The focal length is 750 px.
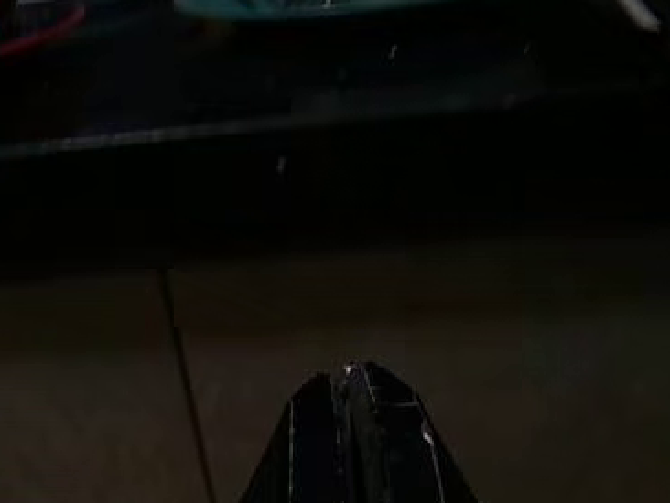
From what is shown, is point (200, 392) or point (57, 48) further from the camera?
point (57, 48)

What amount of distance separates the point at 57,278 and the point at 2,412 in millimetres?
85

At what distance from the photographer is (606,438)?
0.363 meters

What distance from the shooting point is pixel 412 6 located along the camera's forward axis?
1.147ft

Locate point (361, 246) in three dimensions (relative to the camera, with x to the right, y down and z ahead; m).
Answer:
(0.011, -0.003, 0.310)

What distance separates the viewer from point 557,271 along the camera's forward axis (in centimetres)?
31.9

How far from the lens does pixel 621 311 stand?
32.9 cm

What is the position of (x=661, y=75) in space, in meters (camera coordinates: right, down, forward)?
(0.116, -0.062, 0.272)

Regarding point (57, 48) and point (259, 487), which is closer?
point (259, 487)

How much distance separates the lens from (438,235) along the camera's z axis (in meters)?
0.305

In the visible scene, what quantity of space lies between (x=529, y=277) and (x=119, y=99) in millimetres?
190

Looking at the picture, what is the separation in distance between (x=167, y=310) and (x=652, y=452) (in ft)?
0.813

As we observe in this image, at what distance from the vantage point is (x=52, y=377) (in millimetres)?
338

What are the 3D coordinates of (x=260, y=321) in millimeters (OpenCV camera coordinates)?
(-33, 30, 327)

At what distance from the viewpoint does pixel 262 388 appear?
34.5 cm

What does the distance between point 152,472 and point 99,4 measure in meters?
0.402

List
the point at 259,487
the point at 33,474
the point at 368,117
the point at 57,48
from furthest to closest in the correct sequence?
the point at 57,48 → the point at 33,474 → the point at 368,117 → the point at 259,487

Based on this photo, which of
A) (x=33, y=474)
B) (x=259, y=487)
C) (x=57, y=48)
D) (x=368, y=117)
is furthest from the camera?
(x=57, y=48)

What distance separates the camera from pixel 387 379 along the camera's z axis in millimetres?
97

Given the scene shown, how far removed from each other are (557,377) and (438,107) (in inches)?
5.97

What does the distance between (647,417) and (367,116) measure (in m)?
0.211

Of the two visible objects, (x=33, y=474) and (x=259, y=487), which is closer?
(x=259, y=487)

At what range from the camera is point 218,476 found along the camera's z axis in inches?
14.54
